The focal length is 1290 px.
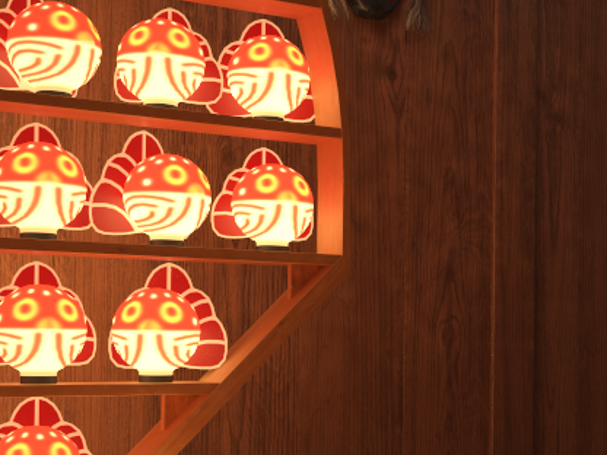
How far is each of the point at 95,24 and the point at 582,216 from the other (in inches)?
50.8

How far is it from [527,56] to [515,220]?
1.36 feet

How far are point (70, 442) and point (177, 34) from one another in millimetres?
669

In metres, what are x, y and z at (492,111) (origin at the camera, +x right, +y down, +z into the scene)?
(0.46, -0.29, 3.18)

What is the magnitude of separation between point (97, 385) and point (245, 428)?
32.1 inches

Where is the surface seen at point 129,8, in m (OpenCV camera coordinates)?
(-0.35, -0.45, 2.80)

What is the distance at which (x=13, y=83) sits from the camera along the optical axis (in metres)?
2.17

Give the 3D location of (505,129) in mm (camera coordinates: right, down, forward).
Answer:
(495, -245, 3173)

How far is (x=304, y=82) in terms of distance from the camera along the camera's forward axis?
226 cm

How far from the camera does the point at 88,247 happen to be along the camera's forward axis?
208 centimetres

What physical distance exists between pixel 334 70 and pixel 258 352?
0.51 metres

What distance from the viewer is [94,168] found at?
275 centimetres

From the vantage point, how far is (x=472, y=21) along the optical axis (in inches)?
125

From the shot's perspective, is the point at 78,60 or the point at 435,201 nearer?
the point at 78,60

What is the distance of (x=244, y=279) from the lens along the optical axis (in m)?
2.87

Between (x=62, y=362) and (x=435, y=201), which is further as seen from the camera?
(x=435, y=201)

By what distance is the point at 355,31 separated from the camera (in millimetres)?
3026

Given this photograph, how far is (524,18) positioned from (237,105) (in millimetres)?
1136

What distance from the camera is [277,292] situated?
290 centimetres

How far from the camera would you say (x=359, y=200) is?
3.00 m
